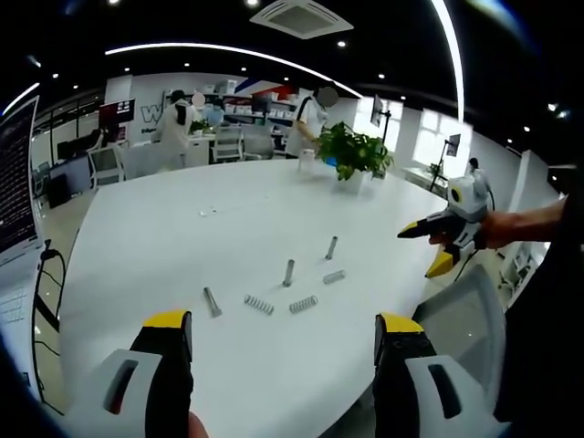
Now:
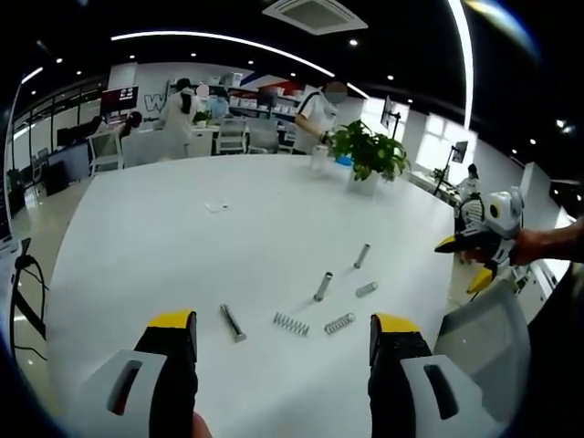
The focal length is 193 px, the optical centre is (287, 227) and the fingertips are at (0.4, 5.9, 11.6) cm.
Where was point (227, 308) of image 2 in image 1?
[209, 290]
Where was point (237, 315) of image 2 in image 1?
[216, 296]
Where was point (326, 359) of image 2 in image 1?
[288, 334]
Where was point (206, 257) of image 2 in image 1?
[196, 253]
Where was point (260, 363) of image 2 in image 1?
[231, 334]
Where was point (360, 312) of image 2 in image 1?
[325, 296]
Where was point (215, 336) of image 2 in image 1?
[198, 312]
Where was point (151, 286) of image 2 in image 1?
[150, 278]
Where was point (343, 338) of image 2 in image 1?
[307, 317]
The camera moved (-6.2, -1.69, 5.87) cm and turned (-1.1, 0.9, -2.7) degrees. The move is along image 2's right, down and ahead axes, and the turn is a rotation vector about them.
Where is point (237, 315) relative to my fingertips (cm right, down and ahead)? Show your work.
In image 1: (216, 296)
Lens distortion: too large to triangulate
Estimated depth ≈ 25.0 cm
Right of the camera ≈ -7.1 cm
Down from the camera ≈ 12.6 cm
From the fingertips = (right, down, depth) - fingertips = (-7.1, 12.6, 25.0) - (0.4, 5.9, 11.6) = (-7.5, 6.7, 13.4) cm
Between the fingers? no
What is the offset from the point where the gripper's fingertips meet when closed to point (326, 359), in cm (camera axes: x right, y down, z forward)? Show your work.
In image 1: (288, 334)
Lens distortion: too large to triangulate
Estimated depth ≈ 21.0 cm
Right of the camera ≈ 5.2 cm
Down from the camera ≈ 17.7 cm
From the fingertips = (right, down, depth) - fingertips = (5.2, 17.7, 21.0) - (0.4, 5.9, 11.6) = (4.8, 11.8, 9.4) cm
Between the fingers? no
